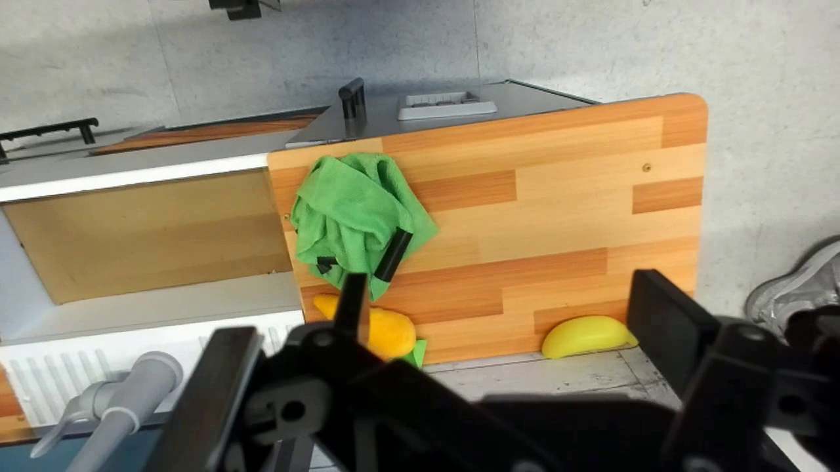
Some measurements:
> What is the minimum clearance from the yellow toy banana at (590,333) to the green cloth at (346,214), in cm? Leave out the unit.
15.9
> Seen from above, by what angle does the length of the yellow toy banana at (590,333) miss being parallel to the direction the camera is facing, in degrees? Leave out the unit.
77
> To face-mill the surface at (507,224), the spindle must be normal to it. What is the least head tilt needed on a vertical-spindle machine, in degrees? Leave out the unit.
0
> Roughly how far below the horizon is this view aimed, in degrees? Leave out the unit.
69
